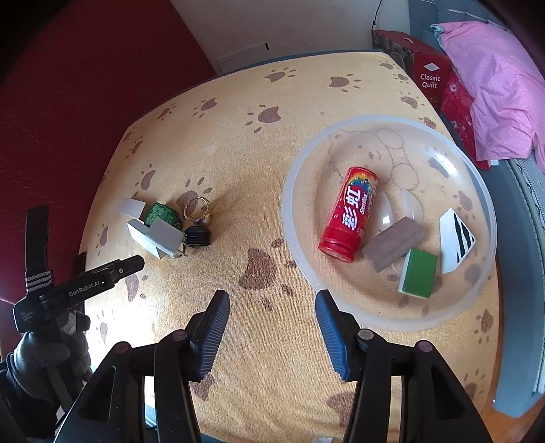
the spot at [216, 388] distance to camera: 0.184 metres
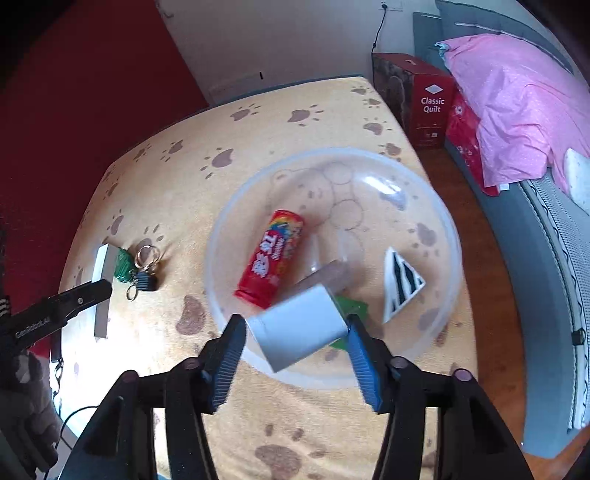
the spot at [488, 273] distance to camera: 0.759 metres
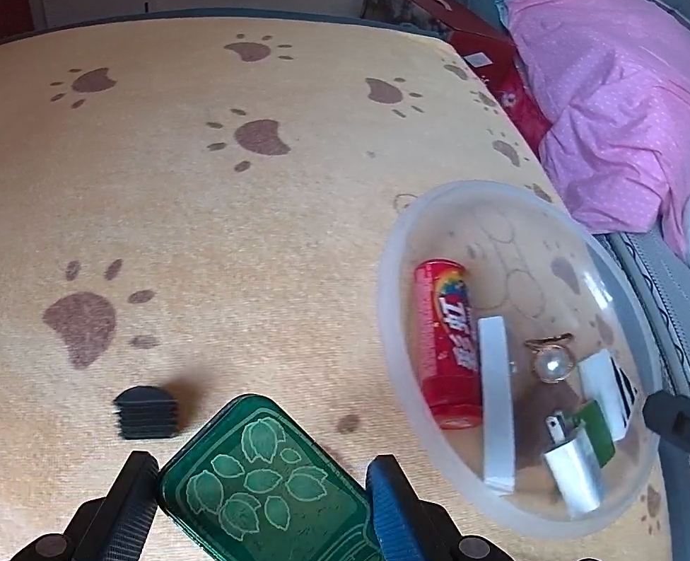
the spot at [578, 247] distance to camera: 0.311 metres
